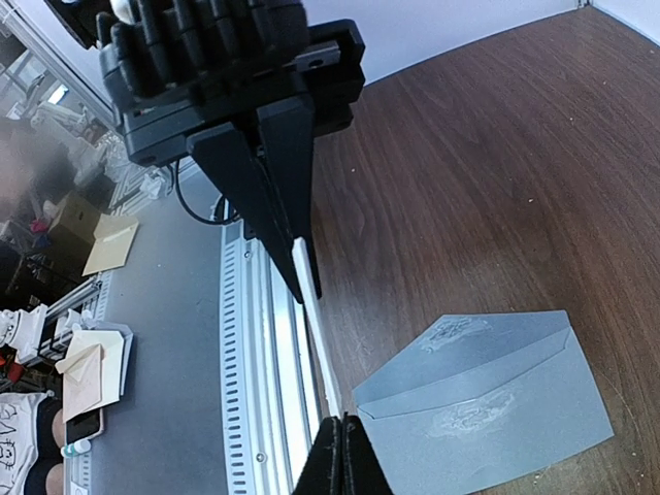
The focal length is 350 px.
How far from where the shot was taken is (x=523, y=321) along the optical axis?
0.283 metres

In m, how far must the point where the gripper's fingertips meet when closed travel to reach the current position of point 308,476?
0.032

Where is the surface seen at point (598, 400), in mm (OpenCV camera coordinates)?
(226, 133, 220)

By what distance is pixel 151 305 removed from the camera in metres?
0.536

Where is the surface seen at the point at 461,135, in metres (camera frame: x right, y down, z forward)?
(0.171, -0.148, 0.436)

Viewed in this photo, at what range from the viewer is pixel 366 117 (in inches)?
21.34

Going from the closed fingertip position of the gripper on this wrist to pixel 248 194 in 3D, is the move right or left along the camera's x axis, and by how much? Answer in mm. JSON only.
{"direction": "left", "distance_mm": 32}

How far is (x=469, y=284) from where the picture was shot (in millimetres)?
334

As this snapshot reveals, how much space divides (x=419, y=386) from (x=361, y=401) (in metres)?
0.060

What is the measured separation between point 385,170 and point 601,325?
327 mm

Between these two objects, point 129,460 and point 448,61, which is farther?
point 448,61

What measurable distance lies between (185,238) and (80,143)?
2.913 ft

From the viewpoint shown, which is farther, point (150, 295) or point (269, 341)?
point (150, 295)

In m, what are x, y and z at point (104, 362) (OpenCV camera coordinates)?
(-0.400, 0.204, 0.494)

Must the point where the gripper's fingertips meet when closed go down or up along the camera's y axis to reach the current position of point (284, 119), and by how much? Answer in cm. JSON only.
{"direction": "up", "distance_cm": 9.7}

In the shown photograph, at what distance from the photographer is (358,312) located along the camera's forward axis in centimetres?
37.2

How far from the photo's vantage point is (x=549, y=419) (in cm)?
23.4

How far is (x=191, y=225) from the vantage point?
0.599 meters

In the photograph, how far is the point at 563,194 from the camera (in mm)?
331

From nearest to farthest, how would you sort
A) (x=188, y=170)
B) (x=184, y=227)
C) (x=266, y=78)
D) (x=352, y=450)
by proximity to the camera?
(x=352, y=450) → (x=266, y=78) → (x=184, y=227) → (x=188, y=170)

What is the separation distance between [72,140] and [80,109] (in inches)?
5.35

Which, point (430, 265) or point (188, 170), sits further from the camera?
point (188, 170)

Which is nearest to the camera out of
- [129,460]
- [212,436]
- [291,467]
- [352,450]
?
[352,450]

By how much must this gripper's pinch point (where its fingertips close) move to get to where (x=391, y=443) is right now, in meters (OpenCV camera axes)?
(0.050, 0.128, 0.192)

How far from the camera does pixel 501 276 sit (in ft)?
1.056

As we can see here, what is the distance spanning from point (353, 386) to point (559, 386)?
19.8 cm

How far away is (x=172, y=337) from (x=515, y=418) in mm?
459
